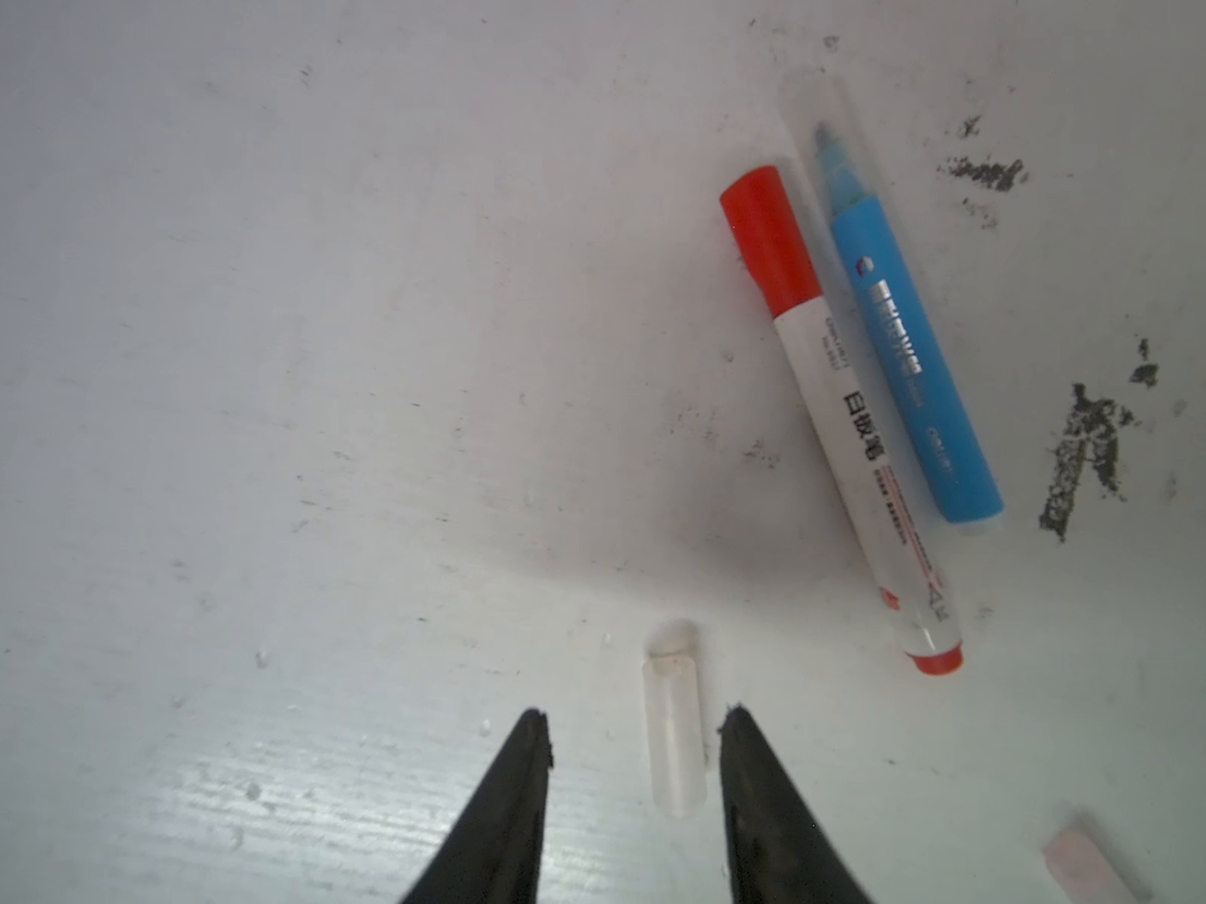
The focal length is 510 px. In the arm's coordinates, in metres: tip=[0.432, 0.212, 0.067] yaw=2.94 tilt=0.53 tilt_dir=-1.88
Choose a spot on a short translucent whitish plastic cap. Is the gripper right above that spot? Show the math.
Short translucent whitish plastic cap: at (674, 728)
Spot straight below the gripper: (619, 639)
Offset right in the picture: about 0.015 m
Offset up in the picture: about -0.023 m
Picture right, in the arm's axes = (cos(yaw), sin(yaw)) = (cos(2.94), sin(2.94)) = (-0.980, 0.200)
Picture up, in the arm's axes = (-sin(yaw), cos(yaw)) = (-0.200, -0.980)
Move = offset right * picture right + offset up * picture up = 0.015 * (-0.980, 0.200) + (-0.023) * (-0.200, -0.980) = (-0.010, 0.026) m
New position = tip + move = (0.432, 0.212) + (-0.010, 0.026) = (0.422, 0.238) m
Length of the move = sqrt((-0.010)^2 + 0.026^2) = 0.028 m
Lined up (within 0.02 m)? 0.028 >= 0.02, so no
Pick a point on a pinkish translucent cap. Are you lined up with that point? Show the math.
Pinkish translucent cap: at (1082, 860)
Spot straight below the gripper: (619, 639)
Offset right in the picture: about 0.143 m
Offset up in the picture: about -0.067 m
Picture right, in the arm's axes = (cos(yaw), sin(yaw)) = (cos(2.94), sin(2.94)) = (-0.980, 0.200)
Picture up, in the arm's axes = (-sin(yaw), cos(yaw)) = (-0.200, -0.980)
Move = offset right * picture right + offset up * picture up = 0.143 * (-0.980, 0.200) + (-0.067) * (-0.200, -0.980) = (-0.127, 0.094) m
New position = tip + move = (0.432, 0.212) + (-0.127, 0.094) = (0.305, 0.306) m
Length of the move = sqrt((-0.127)^2 + 0.094^2) = 0.158 m
Lined up (within 0.02 m)? 0.158 >= 0.02, so no
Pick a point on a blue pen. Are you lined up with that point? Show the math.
Blue pen: at (911, 352)
Spot straight below the gripper: (619, 639)
Offset right in the picture: about 0.084 m
Offset up in the picture: about 0.078 m
Picture right, in the arm's axes = (cos(yaw), sin(yaw)) = (cos(2.94), sin(2.94)) = (-0.980, 0.200)
Picture up, in the arm's axes = (-sin(yaw), cos(yaw)) = (-0.200, -0.980)
Move = offset right * picture right + offset up * picture up = 0.084 * (-0.980, 0.200) + 0.078 * (-0.200, -0.980) = (-0.098, -0.060) m
New position = tip + move = (0.432, 0.212) + (-0.098, -0.060) = (0.334, 0.152) m
Length of the move = sqrt((-0.098)^2 + (-0.060)^2) = 0.115 m
Lined up (within 0.02 m)? 0.115 >= 0.02, so no
